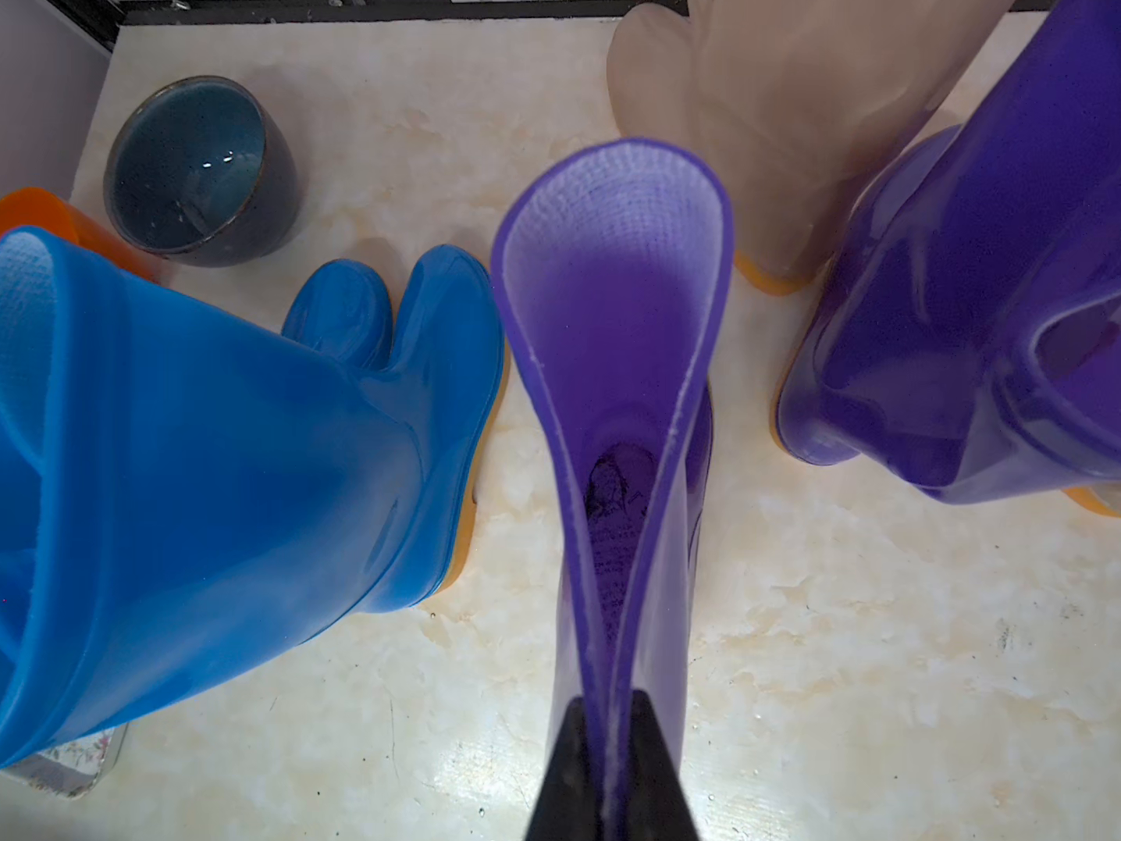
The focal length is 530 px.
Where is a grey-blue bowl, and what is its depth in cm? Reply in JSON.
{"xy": [202, 178], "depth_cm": 45.0}
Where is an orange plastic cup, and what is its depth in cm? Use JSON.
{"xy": [30, 207], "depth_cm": 41.6}
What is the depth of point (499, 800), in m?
0.358
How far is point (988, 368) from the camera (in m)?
0.127
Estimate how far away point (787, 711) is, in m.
0.342
